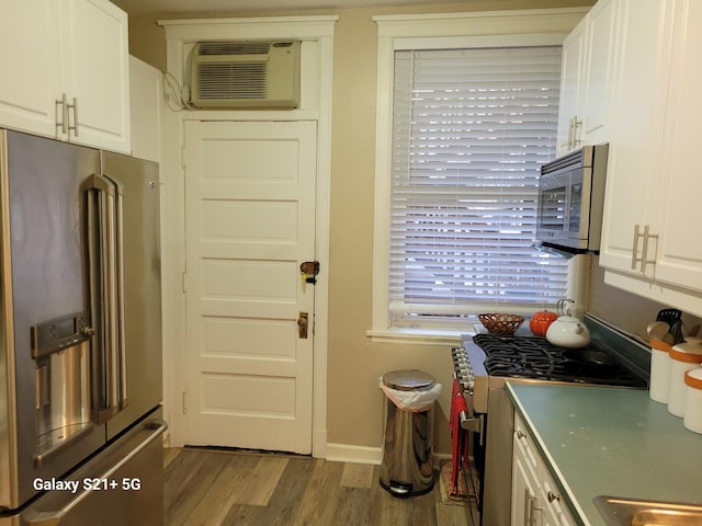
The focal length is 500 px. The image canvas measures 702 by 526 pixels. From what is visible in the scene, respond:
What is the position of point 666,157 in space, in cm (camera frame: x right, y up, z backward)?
(84, 28, -134)

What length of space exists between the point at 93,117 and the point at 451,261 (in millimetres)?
1951

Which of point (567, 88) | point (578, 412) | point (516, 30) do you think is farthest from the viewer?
point (516, 30)

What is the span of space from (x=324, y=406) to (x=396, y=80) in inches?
77.8

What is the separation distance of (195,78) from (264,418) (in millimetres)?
2088

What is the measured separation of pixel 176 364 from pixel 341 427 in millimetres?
1108

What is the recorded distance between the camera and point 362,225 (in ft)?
9.64

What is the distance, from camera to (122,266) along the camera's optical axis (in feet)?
5.63

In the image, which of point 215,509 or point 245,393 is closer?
point 215,509

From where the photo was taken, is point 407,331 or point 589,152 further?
point 407,331

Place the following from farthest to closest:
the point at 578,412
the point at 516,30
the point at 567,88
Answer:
the point at 516,30
the point at 567,88
the point at 578,412

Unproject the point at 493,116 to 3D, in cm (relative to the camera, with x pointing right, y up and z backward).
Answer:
(80, 82, -281)

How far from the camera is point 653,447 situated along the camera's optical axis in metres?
1.39

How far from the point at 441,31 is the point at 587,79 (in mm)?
1027

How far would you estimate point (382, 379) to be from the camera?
2807 mm

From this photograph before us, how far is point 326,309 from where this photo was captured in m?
3.00

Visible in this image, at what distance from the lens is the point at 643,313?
2.09 meters

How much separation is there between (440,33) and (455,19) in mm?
106

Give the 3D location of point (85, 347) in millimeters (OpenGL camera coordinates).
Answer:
(-859, -274, -1615)

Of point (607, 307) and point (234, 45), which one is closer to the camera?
point (607, 307)

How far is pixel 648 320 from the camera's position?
6.69 feet

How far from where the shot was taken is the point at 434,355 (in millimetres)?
2949

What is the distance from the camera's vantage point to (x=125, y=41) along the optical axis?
2033 mm
